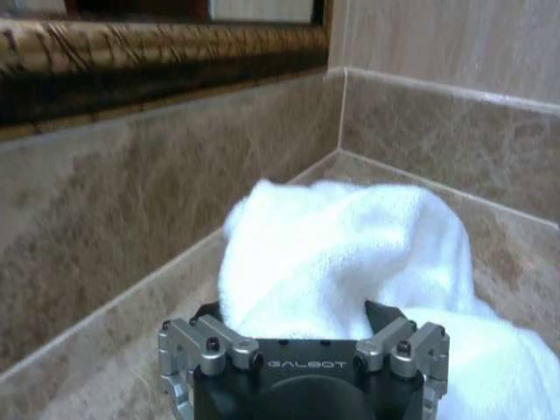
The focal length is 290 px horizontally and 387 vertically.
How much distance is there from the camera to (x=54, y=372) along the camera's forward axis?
0.612ft

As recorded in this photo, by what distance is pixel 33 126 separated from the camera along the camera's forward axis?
166 mm

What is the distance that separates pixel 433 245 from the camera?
0.201m

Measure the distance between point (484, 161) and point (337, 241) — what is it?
0.364 m

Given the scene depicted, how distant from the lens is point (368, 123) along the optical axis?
50.6 centimetres

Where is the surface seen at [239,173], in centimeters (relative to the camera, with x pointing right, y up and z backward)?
(-5.3, 3.4, -32.5)

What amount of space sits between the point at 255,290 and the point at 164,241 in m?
0.133

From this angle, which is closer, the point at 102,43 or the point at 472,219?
the point at 102,43

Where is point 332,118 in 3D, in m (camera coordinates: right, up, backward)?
(0.080, 0.123, -0.492)

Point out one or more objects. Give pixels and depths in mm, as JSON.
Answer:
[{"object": "towel", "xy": [341, 246], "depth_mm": 176}]

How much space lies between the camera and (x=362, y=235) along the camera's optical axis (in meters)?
0.183

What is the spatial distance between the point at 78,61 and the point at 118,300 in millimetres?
136

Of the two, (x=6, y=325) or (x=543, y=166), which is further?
(x=543, y=166)

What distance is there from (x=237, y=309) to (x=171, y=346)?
3.6 cm

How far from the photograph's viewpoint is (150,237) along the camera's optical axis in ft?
0.804

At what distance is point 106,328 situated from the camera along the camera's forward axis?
0.214 meters

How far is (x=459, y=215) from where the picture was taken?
39.1 cm

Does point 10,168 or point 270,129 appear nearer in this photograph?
point 10,168
